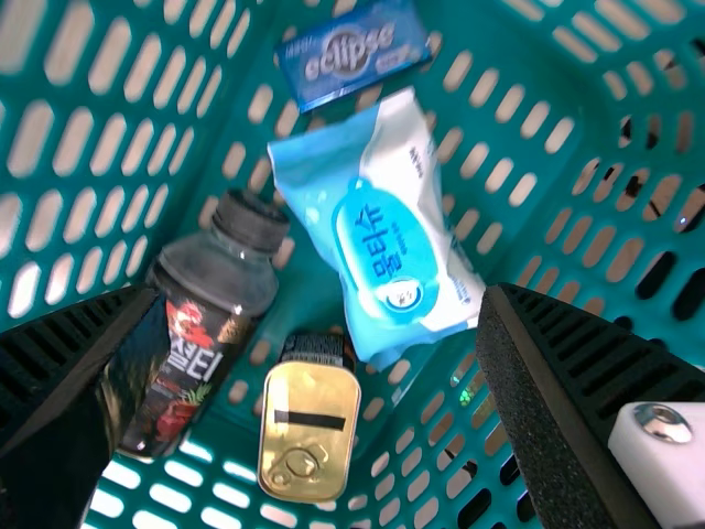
Camera distance of pixel (594, 110)? Round it. Use a full sentence.
The picture puts pixel (594, 110) at a depth of 0.24 meters.
Camera distance of pixel (306, 168)? Round it. Use a full sentence.
The picture puts pixel (306, 168) at a depth of 0.22 meters.
Camera distance of pixel (12, 297)? Round it. Use a full sentence.
The picture puts pixel (12, 297) at a depth of 0.17 meters.
Camera distance of pixel (651, 267)? Round it. Use a full sentence.
The picture puts pixel (651, 267) at a depth of 0.18 meters.
Camera distance of pixel (269, 88)? Round it. Use a full sentence.
The picture puts pixel (269, 88) at a depth of 0.25 meters.
Camera distance of pixel (508, 69)? Round it. Use a full sentence.
The picture puts pixel (508, 69) at a depth of 0.24 meters.
